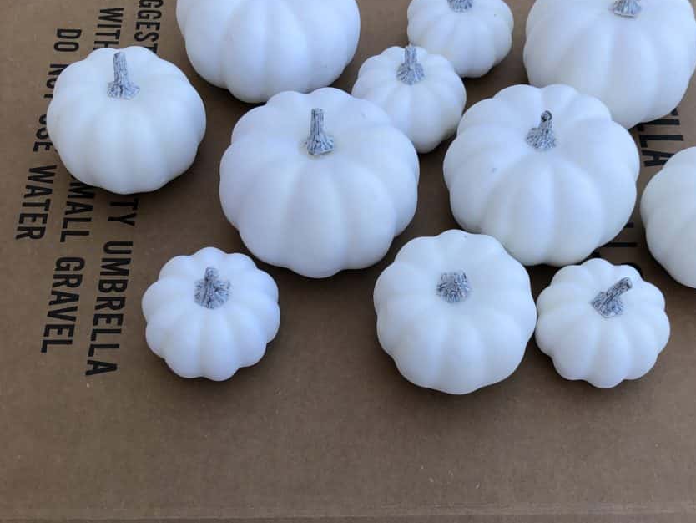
Measured across, the white pumpkin located at (x=319, y=181) comes to 116 millimetres.
The distance from the camera to the white pumpkin located at (x=319, y=181) comes out to 821 millimetres.
